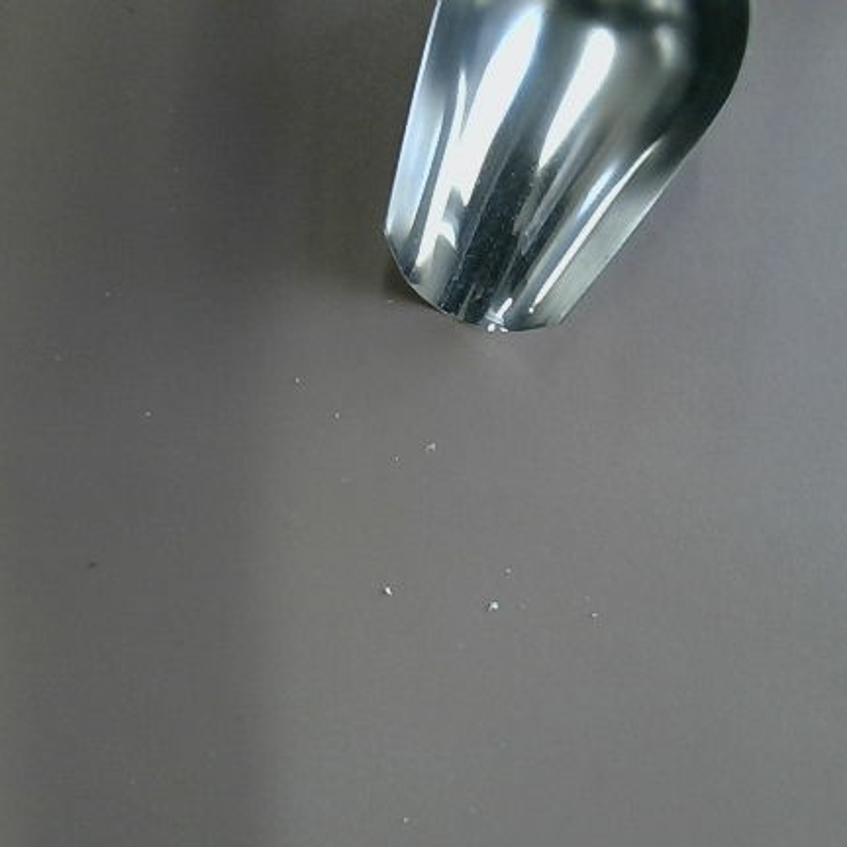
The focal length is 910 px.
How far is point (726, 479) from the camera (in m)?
0.341
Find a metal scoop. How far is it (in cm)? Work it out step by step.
Pixel: (557, 116)
Opposite edges: (408, 118), (670, 176)
Apparent size = √((670 − 408)² + (176 − 118)²) = 268 px
Real size ≈ 8.9 cm
Distance from the camera = focal length × real size / apparent size = 910 × 8.9 / 268 = 30.2 cm
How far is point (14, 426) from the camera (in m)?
0.324
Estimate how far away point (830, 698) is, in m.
0.352
